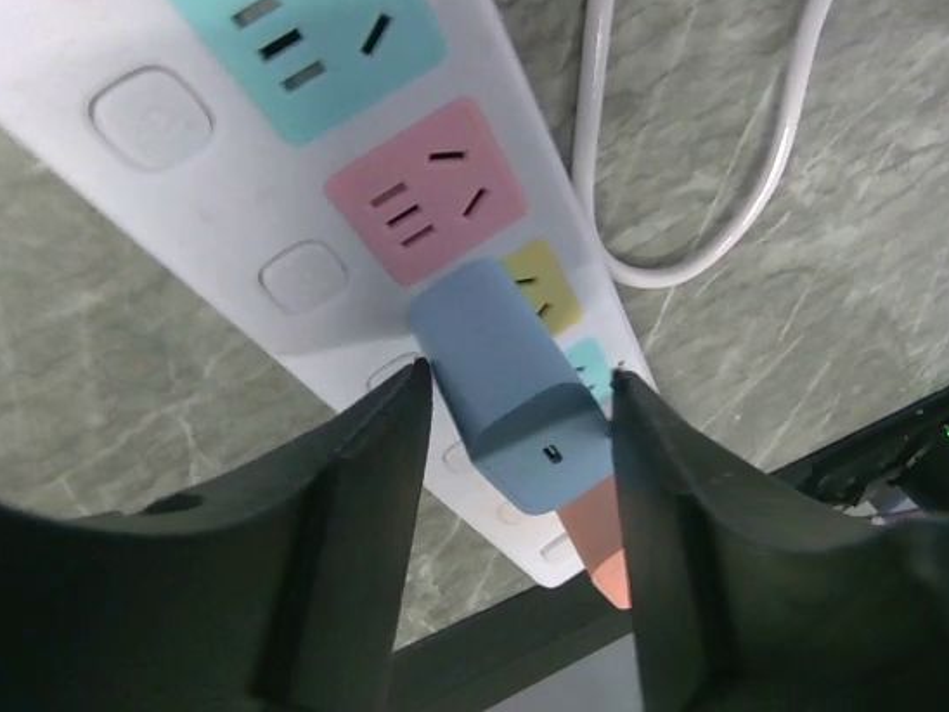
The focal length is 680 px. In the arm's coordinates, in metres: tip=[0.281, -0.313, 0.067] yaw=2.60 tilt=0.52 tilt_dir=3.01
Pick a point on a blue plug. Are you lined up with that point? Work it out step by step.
Blue plug: at (499, 368)
Going straight down, the gripper lands at: (519, 381)
Offset right in the image ≈ -0.006 m
Offset up in the image ≈ 0.009 m
Image right, in the arm's axes = (cos(yaw), sin(yaw)) = (cos(2.60), sin(2.60)) = (-0.857, 0.516)
Image up, in the arm's axes = (-sin(yaw), cos(yaw)) = (-0.516, -0.857)
Move = offset right × image right + offset up × image up = -0.006 × (-0.857, 0.516) + 0.009 × (-0.516, -0.857) = (0.000, -0.011) m
New position = tip + move = (0.281, -0.313) + (0.000, -0.011) = (0.281, -0.324) m
Length of the move = √(0.000² + (-0.011)²) = 0.011 m
Lined up (within 0.02 m)? 0.011 < 0.02, so yes
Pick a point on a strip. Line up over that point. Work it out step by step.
Strip: at (220, 212)
Going straight down, the gripper lands at: (519, 381)
Offset right in the image ≈ -0.047 m
Offset up in the image ≈ 0.043 m
Image right, in the arm's axes = (cos(yaw), sin(yaw)) = (cos(2.60), sin(2.60)) = (-0.857, 0.516)
Image up, in the arm's axes = (-sin(yaw), cos(yaw)) = (-0.516, -0.857)
Move = offset right × image right + offset up × image up = -0.047 × (-0.857, 0.516) + 0.043 × (-0.516, -0.857) = (0.018, -0.061) m
New position = tip + move = (0.281, -0.313) + (0.018, -0.061) = (0.299, -0.374) m
Length of the move = √(0.018² + (-0.061)²) = 0.064 m
Lined up to begin with (within 0.02 m)? 0.064 ≥ 0.02, so no
